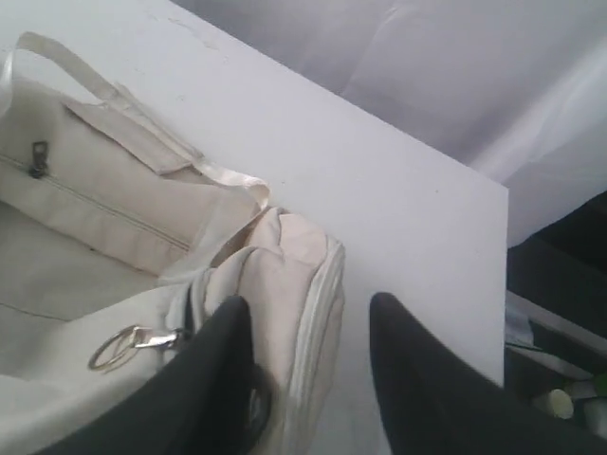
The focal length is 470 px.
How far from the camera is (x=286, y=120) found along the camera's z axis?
580mm

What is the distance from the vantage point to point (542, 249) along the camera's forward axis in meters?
1.267

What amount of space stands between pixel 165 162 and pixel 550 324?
1.117 m

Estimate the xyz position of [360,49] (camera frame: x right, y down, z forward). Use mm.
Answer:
(79, -214, 633)

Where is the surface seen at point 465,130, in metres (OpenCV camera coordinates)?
(0.238, -0.114, 0.688)

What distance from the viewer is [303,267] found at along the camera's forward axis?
29.7cm

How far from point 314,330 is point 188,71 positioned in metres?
0.399

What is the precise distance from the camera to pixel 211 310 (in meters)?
0.268

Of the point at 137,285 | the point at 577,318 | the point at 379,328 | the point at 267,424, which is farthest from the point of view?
the point at 577,318

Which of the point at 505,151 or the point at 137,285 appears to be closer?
the point at 137,285

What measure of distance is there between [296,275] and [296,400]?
0.073 m

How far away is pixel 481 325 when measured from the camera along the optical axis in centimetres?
53.8

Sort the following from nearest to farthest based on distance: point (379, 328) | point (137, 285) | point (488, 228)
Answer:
point (379, 328) → point (137, 285) → point (488, 228)

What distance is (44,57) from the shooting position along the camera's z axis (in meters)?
0.465

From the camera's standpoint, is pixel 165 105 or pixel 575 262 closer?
pixel 165 105

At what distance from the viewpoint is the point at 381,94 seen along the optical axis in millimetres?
679

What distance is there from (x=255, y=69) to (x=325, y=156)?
0.148 m

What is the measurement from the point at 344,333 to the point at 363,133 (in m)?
0.274

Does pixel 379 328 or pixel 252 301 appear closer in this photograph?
pixel 379 328

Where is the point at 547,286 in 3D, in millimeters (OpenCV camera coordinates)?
(627, 201, 1206)

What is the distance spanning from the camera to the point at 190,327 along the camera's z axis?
0.265 metres

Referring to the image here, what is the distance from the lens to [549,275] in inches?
48.45

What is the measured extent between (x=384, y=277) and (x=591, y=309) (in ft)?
3.184
